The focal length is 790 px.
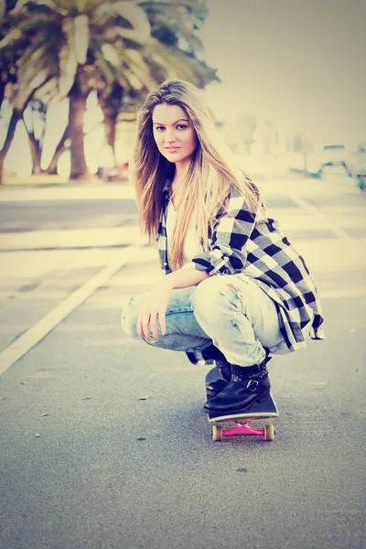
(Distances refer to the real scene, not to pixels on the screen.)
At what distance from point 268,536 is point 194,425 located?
1281 millimetres

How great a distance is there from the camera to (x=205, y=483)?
3.19 meters

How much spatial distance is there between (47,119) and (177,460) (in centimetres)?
4825

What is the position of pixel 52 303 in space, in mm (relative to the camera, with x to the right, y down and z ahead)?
(-1232, 272, 7465)

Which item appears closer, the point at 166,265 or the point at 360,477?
the point at 360,477

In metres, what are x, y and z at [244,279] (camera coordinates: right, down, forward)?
(0.29, 0.02, 3.67)

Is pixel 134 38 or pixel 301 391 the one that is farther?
pixel 134 38

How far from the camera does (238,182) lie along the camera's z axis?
12.1ft

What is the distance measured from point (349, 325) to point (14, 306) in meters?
3.11

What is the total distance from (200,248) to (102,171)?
130ft

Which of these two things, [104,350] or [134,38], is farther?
[134,38]

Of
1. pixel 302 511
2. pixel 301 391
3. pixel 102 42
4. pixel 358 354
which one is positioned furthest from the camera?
pixel 102 42

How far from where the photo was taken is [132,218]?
17828mm

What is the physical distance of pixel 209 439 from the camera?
3.72 meters

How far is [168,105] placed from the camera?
3.83m

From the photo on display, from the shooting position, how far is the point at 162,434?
381cm

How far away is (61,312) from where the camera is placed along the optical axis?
276 inches

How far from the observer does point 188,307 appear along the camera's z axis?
151 inches

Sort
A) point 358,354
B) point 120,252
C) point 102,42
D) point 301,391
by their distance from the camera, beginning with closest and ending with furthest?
point 301,391 < point 358,354 < point 120,252 < point 102,42

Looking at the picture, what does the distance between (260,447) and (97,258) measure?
7246mm

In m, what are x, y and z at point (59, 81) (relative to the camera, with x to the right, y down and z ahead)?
(-5.45, -8.52, 34.97)

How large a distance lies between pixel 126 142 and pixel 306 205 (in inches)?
1494

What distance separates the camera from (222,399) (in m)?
3.71
